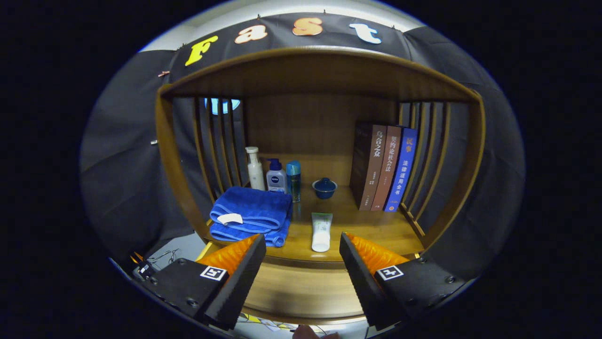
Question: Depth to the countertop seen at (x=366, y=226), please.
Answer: 34.3 centimetres

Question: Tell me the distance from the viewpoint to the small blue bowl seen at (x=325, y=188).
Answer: 44.9 centimetres

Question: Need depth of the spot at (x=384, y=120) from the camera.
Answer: 42.4 centimetres

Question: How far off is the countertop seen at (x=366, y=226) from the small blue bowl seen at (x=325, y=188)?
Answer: 17.5 centimetres

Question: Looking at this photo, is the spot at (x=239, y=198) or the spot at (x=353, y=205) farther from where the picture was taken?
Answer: the spot at (x=353, y=205)

